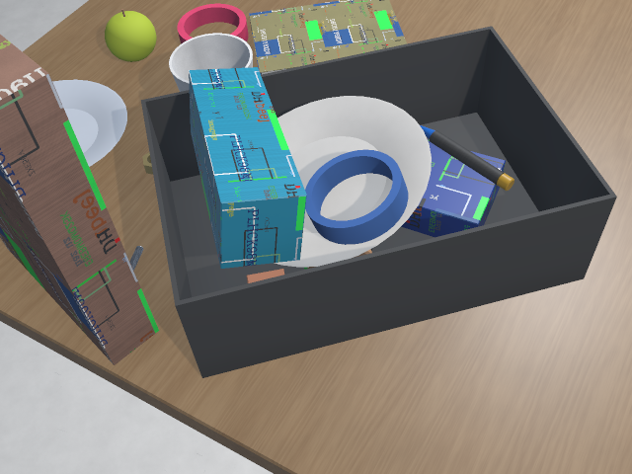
Operator: how far away is the box located at x=245, y=169 from the camera in this shot
[A] 82.1 centimeters
[B] 57.7 centimeters
Robot: B
Operator: I'm checking: pixel x=130, y=207 further than 40 centimeters from the camera?
[A] Yes
[B] No
Robot: A
Operator: Now find how far the box located at x=245, y=169 is from pixel x=361, y=32.
[A] 24.9 centimeters
[B] 42.0 centimeters
Robot: B
Operator: How far back from the lens is pixel x=562, y=416?
[A] 9.5 centimeters
[B] 61.1 centimeters
[C] 17.7 centimeters
[D] 32.9 centimeters
Robot: B
Operator: Is the book located at x=322, y=33 further away from the camera than the marker located at x=469, y=159?
[A] No
[B] Yes
Robot: B
Operator: How far away from the viewer does pixel x=199, y=262 sit?
[A] 73.4 centimeters
[B] 103.7 centimeters
Robot: A
Operator: How far does pixel x=239, y=313 lie from the point of view of this shot?
[A] 59.0 centimeters
[B] 32.7 centimeters
Robot: A
